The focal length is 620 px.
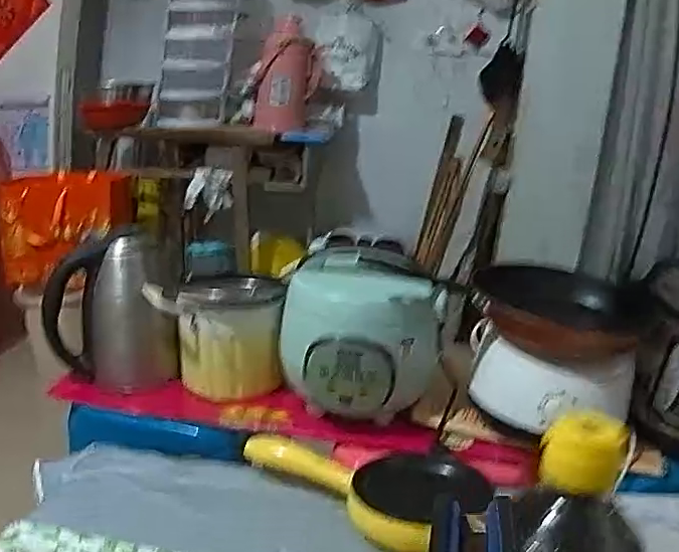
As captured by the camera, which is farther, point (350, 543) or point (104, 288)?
point (104, 288)

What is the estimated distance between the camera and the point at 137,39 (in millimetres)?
2222

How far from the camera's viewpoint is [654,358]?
76.0 cm

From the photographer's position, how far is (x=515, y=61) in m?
2.047

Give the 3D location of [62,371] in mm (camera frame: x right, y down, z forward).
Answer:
(-864, 260, 1762)

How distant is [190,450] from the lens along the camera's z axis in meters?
0.790

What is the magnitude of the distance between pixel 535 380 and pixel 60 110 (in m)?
1.957

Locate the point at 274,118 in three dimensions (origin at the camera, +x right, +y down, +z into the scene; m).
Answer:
(-0.219, -0.498, 1.918)

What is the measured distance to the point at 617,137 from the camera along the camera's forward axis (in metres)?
1.965

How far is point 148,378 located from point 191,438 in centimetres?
14.3

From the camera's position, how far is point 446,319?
0.819 metres

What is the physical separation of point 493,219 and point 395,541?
5.780 feet

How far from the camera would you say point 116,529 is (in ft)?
1.864

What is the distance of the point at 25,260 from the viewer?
1.776 meters

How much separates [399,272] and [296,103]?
4.106ft

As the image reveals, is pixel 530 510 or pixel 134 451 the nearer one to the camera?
pixel 530 510

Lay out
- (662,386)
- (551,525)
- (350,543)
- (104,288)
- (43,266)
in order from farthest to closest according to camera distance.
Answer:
1. (43,266)
2. (104,288)
3. (662,386)
4. (350,543)
5. (551,525)

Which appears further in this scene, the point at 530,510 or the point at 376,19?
the point at 376,19

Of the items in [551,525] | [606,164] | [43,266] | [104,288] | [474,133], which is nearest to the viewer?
[551,525]

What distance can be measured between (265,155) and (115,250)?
3.981 feet

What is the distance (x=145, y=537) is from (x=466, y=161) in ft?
6.267

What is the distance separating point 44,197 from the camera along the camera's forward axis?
1.746 metres

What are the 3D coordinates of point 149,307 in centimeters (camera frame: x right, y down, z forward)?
(-27.4, 3.8, 85.8)
